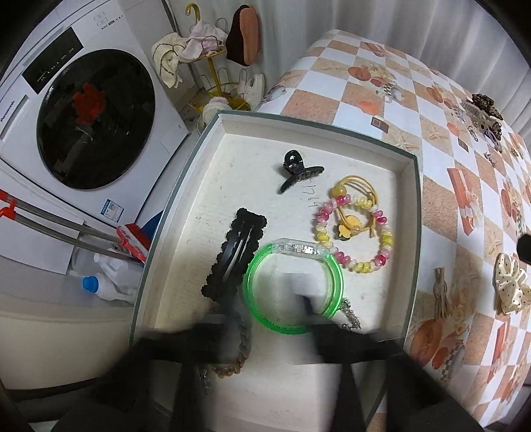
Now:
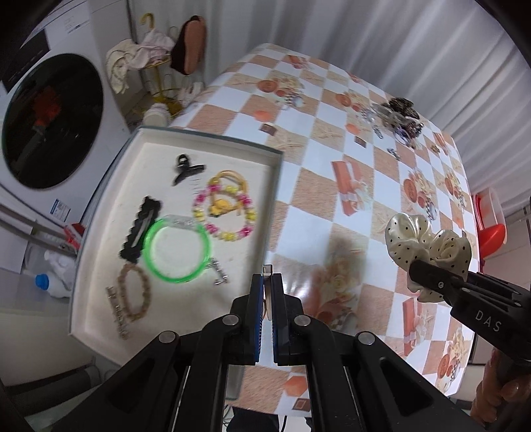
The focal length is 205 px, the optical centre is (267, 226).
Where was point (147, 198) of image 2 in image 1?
[241, 212]
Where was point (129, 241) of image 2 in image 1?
[215, 273]
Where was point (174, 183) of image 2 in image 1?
[281, 190]
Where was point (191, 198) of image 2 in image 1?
[307, 212]
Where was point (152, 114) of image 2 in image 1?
[213, 108]
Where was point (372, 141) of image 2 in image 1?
[471, 145]
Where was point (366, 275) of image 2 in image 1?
[478, 302]
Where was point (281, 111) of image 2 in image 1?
[385, 103]
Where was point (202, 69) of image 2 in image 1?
[260, 61]
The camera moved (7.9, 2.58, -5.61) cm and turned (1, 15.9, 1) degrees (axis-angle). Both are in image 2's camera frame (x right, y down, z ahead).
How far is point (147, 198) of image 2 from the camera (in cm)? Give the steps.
In image 1: (241, 212)
Lens distortion: too large to triangulate
Depth ≈ 21.7 cm
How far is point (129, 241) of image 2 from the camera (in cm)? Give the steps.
In image 1: (215, 273)
Lens distortion: too large to triangulate
Depth ≈ 20.3 cm
